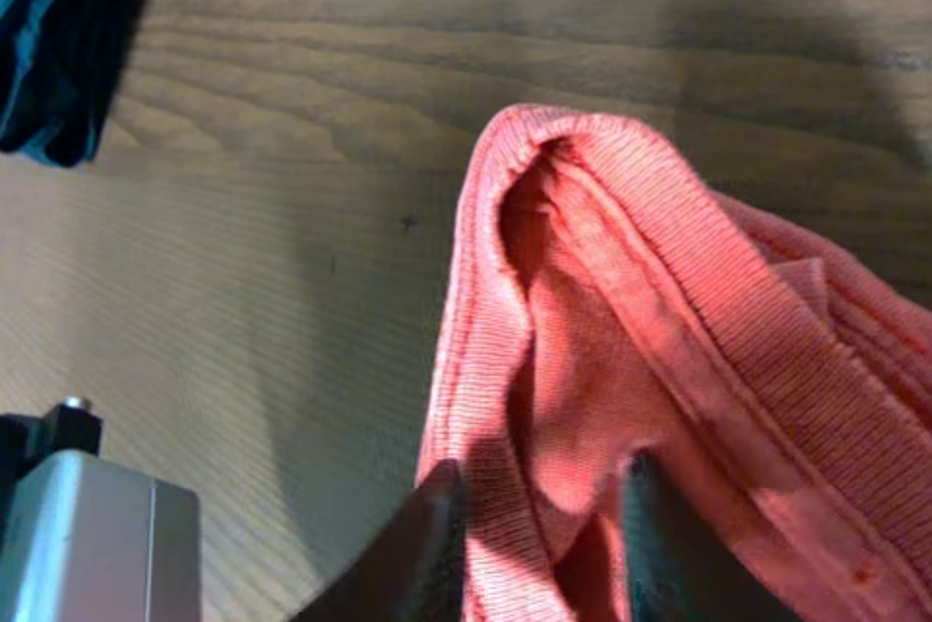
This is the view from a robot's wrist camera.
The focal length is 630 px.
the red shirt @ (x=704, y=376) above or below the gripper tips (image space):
above
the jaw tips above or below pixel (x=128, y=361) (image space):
below
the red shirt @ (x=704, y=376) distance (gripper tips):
32 mm
